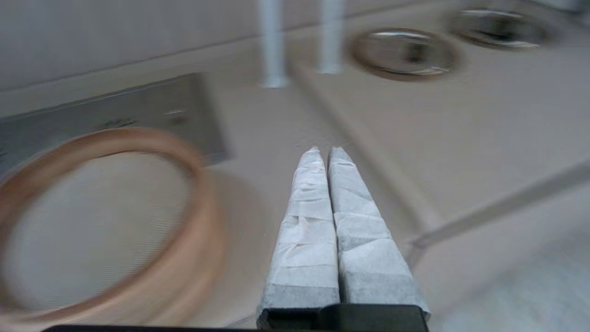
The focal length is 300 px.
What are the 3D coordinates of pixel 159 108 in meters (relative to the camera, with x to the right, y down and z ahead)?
(-0.321, -0.138, 0.697)

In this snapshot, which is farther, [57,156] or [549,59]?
[549,59]

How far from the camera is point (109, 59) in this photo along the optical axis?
2.472ft

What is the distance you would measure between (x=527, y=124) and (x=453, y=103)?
14.6cm

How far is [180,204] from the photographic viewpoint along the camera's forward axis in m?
0.392

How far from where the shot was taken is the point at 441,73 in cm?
74.1

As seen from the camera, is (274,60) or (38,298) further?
(274,60)

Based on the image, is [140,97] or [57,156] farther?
[140,97]

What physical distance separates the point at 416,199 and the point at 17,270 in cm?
53.2

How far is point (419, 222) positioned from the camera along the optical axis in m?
0.469

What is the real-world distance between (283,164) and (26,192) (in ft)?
1.236

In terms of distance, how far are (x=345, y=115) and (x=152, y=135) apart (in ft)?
1.180

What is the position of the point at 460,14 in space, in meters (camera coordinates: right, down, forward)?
(0.510, -0.480, 0.926)

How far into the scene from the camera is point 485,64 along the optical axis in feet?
2.473

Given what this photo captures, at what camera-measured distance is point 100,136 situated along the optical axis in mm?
437

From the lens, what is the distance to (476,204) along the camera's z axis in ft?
1.653

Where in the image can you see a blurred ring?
(105, 222)

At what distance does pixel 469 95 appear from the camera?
2.240 ft
